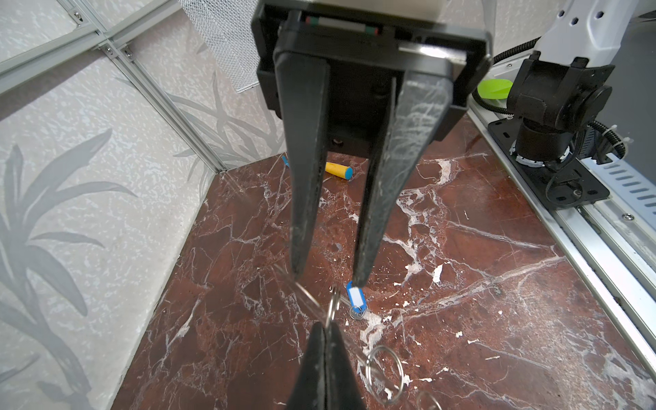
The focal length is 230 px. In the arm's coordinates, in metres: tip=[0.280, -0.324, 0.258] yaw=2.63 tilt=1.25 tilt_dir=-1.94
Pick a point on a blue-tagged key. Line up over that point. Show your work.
Blue-tagged key: pixel (356, 298)
Where the gripper would land: (407, 398)
Offset right in the picture ≈ -0.046 m
Offset up in the picture ≈ 0.113 m
Picture right, in the arm's axes = (cos(yaw), sin(yaw)) = (cos(2.63), sin(2.63)) = (-0.872, 0.490)
Picture up, in the arm's axes = (-sin(yaw), cos(yaw)) = (-0.490, -0.872)
Move = offset right × picture right + offset up × picture up = -0.046 × (-0.872, 0.490) + 0.113 × (-0.490, -0.872) = (-0.015, -0.121) m
Target = tip + move = (0.280, -0.324) + (-0.015, -0.121) = (0.265, -0.445) m
Length of the move = √((-0.015)² + (-0.121)²) = 0.122 m
Lined up before moving (within 0.02 m)? 0.122 ≥ 0.02, so no
